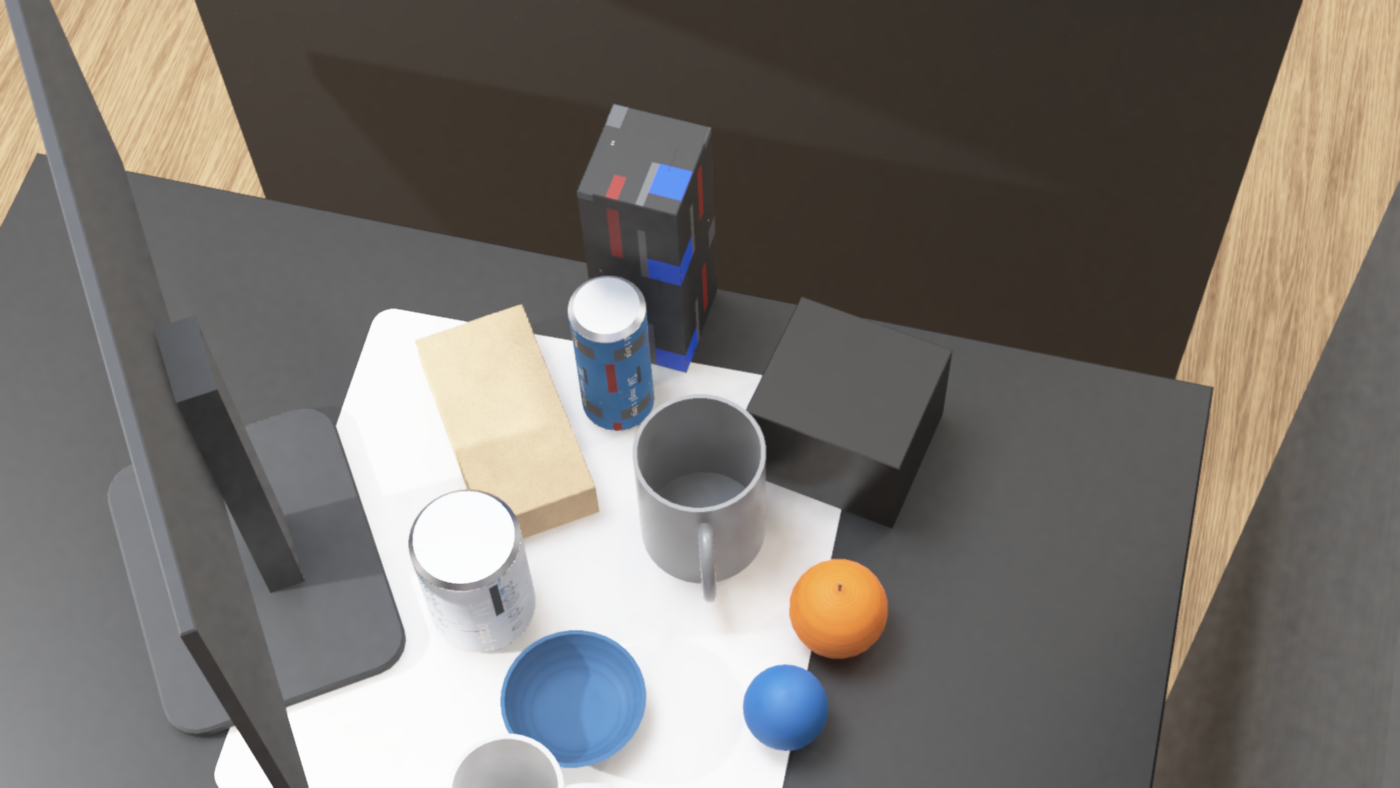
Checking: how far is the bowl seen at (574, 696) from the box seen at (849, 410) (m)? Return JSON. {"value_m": 0.27}
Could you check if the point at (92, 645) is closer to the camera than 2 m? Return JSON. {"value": true}
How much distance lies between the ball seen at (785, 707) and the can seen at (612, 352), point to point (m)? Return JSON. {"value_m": 0.27}
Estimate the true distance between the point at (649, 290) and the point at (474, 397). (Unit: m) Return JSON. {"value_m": 0.15}
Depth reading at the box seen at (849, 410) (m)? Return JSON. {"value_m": 1.43}
